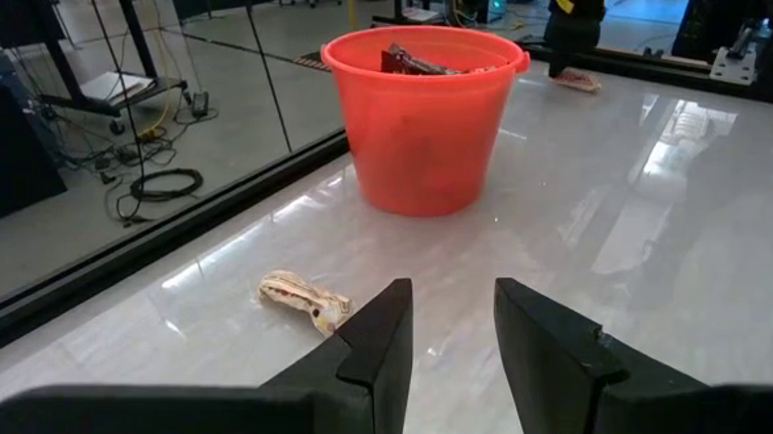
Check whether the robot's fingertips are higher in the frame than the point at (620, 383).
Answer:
yes
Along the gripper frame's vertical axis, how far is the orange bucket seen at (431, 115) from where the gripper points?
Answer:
up: 3.0 centimetres
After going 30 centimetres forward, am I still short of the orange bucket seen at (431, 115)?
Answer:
no
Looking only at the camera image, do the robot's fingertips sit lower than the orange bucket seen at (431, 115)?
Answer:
yes
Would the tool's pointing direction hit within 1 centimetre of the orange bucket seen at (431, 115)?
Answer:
no
